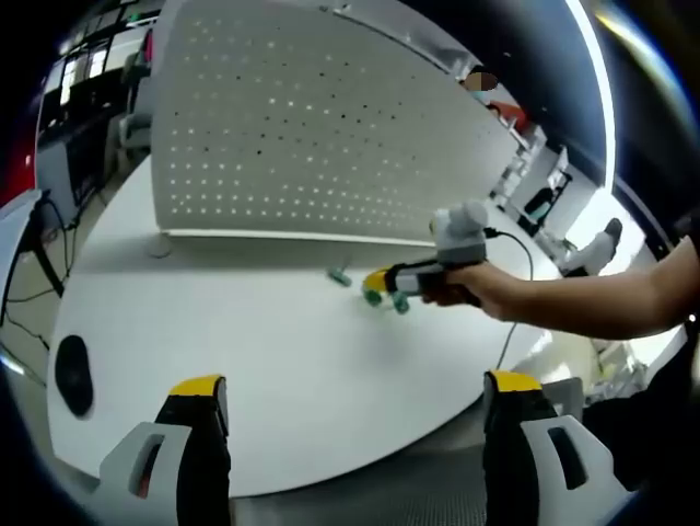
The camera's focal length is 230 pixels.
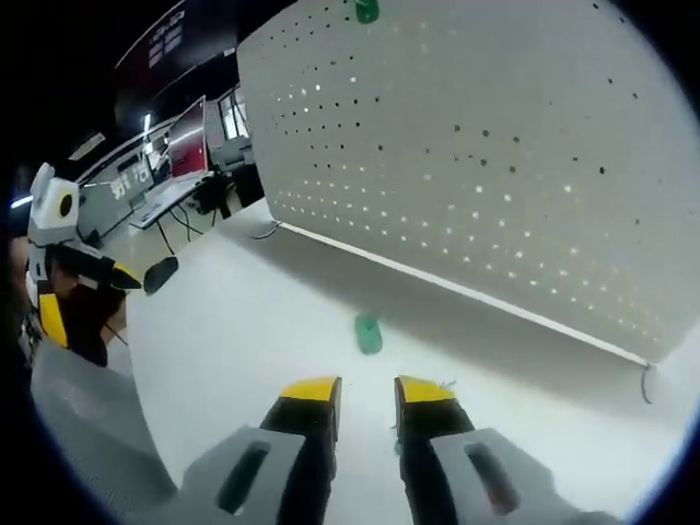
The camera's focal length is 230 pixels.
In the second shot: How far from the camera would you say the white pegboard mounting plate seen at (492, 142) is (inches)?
About 5.7 inches from the camera.
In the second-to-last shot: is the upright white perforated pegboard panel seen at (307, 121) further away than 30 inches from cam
No.
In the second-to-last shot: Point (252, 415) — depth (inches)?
Depth: 7.7 inches.
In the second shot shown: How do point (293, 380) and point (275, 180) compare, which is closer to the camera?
Point (293, 380).
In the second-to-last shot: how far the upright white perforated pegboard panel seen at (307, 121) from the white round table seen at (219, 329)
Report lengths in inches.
I'd say 11.7 inches.
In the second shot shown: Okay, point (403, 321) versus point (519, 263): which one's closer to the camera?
Point (519, 263), by the look of it.
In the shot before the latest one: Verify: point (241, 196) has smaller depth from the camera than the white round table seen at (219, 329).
No.
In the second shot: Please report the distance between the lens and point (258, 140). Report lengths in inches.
About 12.5 inches.
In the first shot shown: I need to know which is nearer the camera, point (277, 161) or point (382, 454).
That would be point (382, 454).
